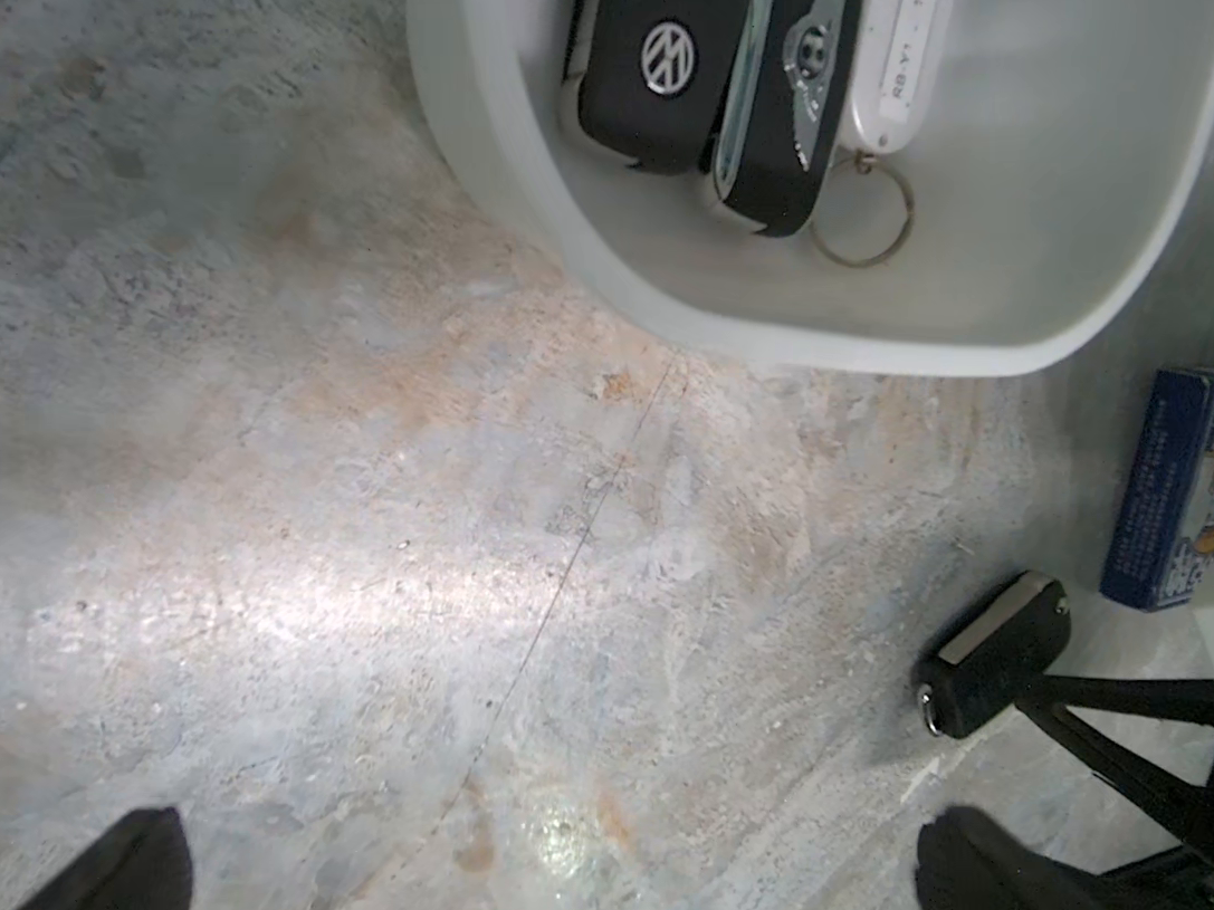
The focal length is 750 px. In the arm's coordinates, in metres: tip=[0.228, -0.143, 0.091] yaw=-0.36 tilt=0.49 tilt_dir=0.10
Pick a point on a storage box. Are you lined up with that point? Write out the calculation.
Storage box: pixel (1212, 406)
Where the gripper would land: (385, 565)
Offset right in the picture ≈ 0.303 m
Offset up in the picture ≈ 0.003 m
Picture right, in the arm's axes = (cos(yaw), sin(yaw)) = (cos(-0.36), sin(-0.36)) = (0.936, -0.352)
Picture up, in the arm's axes = (-sin(yaw), cos(yaw)) = (0.352, 0.936)
Move = offset right × picture right + offset up × picture up = 0.303 × (0.936, -0.352) + 0.003 × (0.352, 0.936) = (0.285, -0.104) m
New position = tip + move = (0.228, -0.143) + (0.285, -0.104) = (0.513, -0.247) m
Distance to move = √(0.285² + (-0.104)²) = 0.303 m
Lined up (within 0.02 m)? 0.303 ≥ 0.02, so no
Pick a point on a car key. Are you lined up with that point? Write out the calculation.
Car key: pixel (1003, 643)
Where the gripper would land: (385, 565)
Offset right in the picture ≈ 0.208 m
Offset up in the picture ≈ -0.067 m
Picture right, in the arm's axes = (cos(yaw), sin(yaw)) = (cos(-0.36), sin(-0.36)) = (0.936, -0.352)
Picture up, in the arm's axes = (-sin(yaw), cos(yaw)) = (0.352, 0.936)
Move = offset right × picture right + offset up × picture up = 0.208 × (0.936, -0.352) + (-0.067) × (0.352, 0.936) = (0.171, -0.136) m
New position = tip + move = (0.228, -0.143) + (0.171, -0.136) = (0.399, -0.279) m
Distance to move = √(0.171² + (-0.136)²) = 0.218 m
Lined up (within 0.02 m)? 0.218 ≥ 0.02, so no
